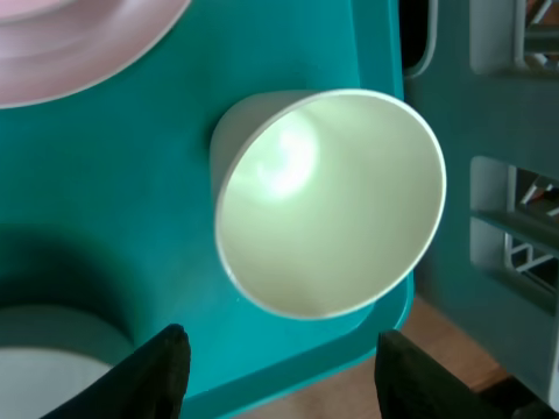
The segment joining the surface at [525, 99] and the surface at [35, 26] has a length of seven inches.
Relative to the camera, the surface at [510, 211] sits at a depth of six inches.
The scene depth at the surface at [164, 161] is seven inches.
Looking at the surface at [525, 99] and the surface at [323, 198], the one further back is the surface at [323, 198].
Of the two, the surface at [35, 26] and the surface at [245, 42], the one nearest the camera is the surface at [35, 26].
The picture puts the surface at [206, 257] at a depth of eight inches.
